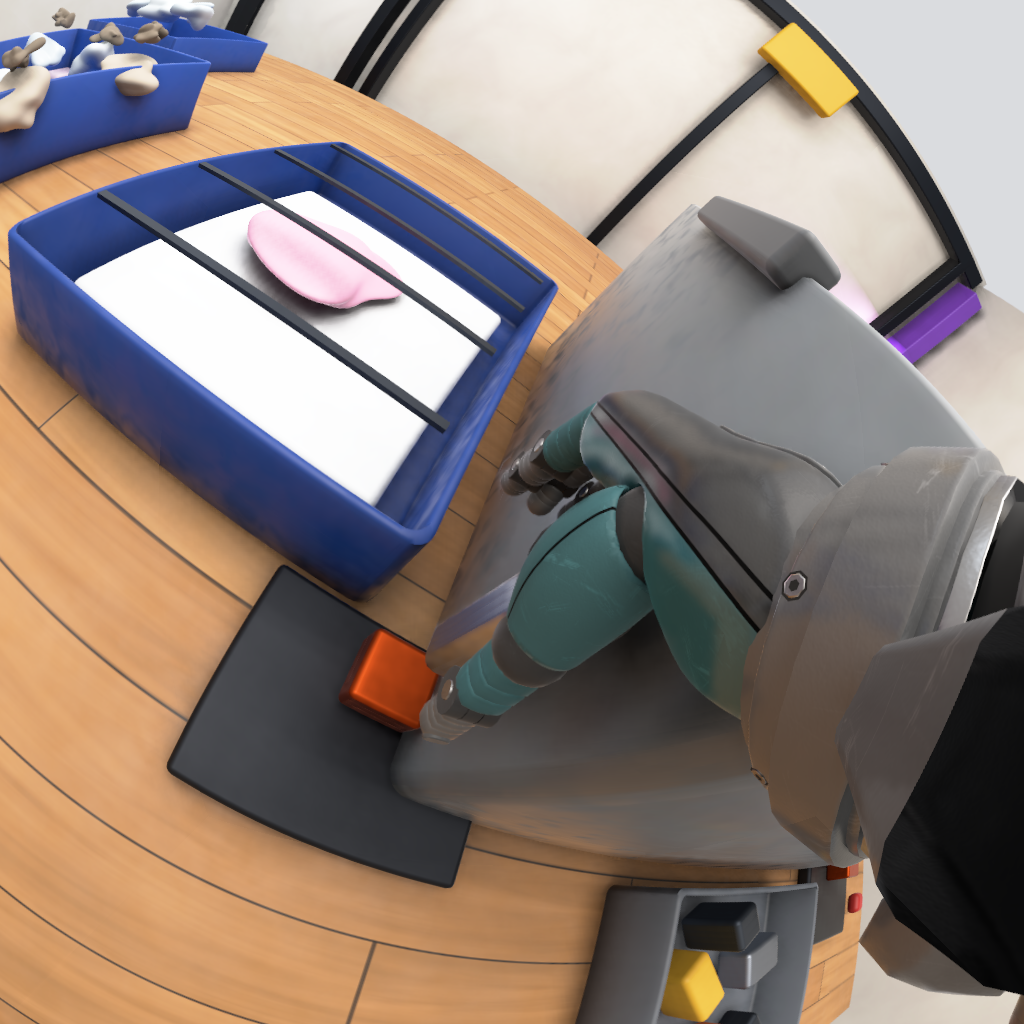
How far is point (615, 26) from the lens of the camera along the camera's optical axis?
3.479 feet

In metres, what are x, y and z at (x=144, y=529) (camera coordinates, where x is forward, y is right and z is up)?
(0.265, -0.282, -0.013)

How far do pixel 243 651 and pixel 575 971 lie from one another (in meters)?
0.412

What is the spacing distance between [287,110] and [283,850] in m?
1.567

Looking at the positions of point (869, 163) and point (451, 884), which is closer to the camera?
point (451, 884)

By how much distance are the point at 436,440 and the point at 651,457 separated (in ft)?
1.402

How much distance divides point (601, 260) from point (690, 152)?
73.8 centimetres

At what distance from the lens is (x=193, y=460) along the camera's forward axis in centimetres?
27.2

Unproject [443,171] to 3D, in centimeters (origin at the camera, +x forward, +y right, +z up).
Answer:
(111.5, -21.4, 106.2)

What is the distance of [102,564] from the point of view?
23.1 cm

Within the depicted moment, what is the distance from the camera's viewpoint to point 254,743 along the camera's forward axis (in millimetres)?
232

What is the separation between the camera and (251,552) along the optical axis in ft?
1.039

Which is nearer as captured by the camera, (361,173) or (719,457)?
(719,457)

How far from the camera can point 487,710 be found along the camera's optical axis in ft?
0.407

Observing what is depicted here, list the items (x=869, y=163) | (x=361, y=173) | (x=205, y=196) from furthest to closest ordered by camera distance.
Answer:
(x=869, y=163), (x=361, y=173), (x=205, y=196)

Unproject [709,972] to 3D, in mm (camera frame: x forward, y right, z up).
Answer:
(251, 201, -468)

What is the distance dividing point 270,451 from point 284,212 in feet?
0.984

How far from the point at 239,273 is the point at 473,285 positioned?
1.415ft

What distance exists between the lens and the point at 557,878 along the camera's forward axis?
31.4 centimetres

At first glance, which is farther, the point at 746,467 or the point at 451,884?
the point at 451,884

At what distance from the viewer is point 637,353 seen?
35.8 centimetres

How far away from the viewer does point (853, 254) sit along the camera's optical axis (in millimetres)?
1468

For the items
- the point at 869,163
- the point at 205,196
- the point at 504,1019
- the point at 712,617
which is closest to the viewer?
the point at 712,617
